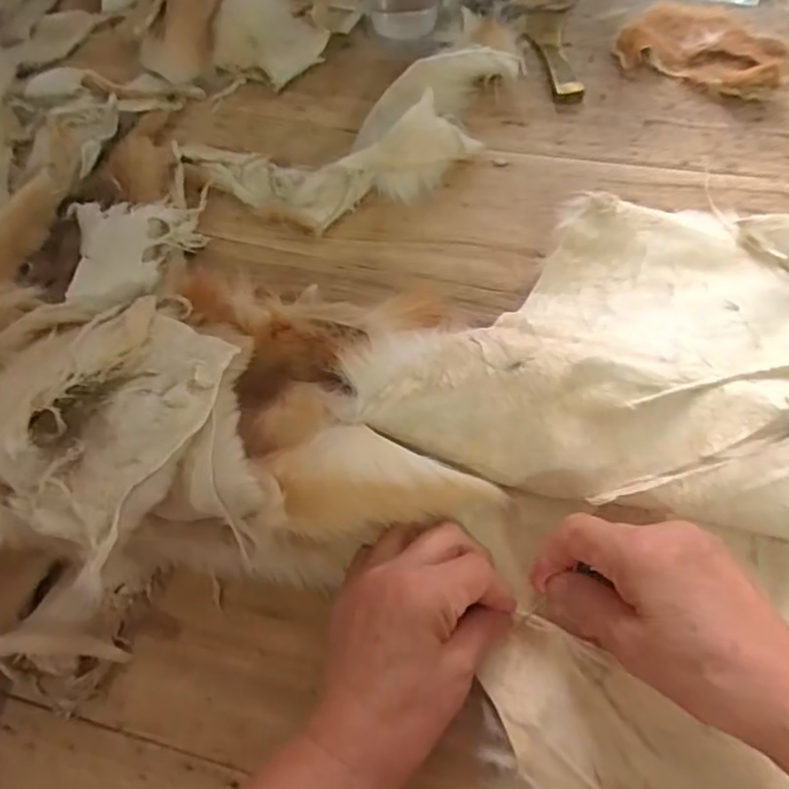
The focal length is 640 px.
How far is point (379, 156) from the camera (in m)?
0.445
